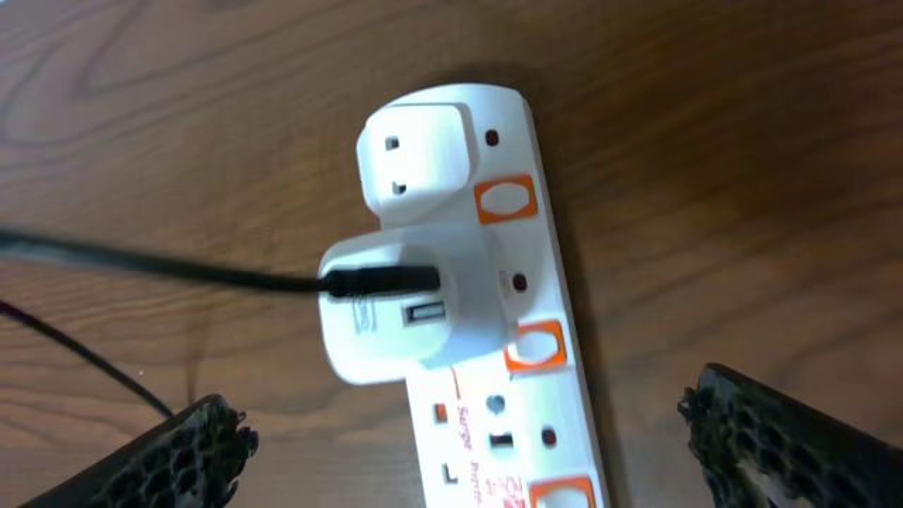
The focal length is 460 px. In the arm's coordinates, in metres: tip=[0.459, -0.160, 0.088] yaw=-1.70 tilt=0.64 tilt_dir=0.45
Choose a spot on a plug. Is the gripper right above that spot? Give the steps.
Plug: at (402, 333)
Going straight down, the gripper lands at: (525, 370)
Error right in the image: about -0.031 m
Error up in the image: about 0.014 m
Image right, in the arm's axes = (cos(yaw), sin(yaw)) = (cos(-1.70), sin(-1.70)) = (-0.129, -0.992)
Image up, in the arm's axes = (-sin(yaw), cos(yaw)) = (0.992, -0.129)
Move = error right * image right + error up * image up = -0.031 * (-0.129, -0.992) + 0.014 * (0.992, -0.129) = (0.018, 0.029) m
Goal = tip + move = (0.459, -0.160) + (0.018, 0.029) = (0.477, -0.131) m
Length of the move = sqrt(0.018^2 + 0.029^2) = 0.034 m
Lined up (within 0.02 m)? 0.034 >= 0.02, so no
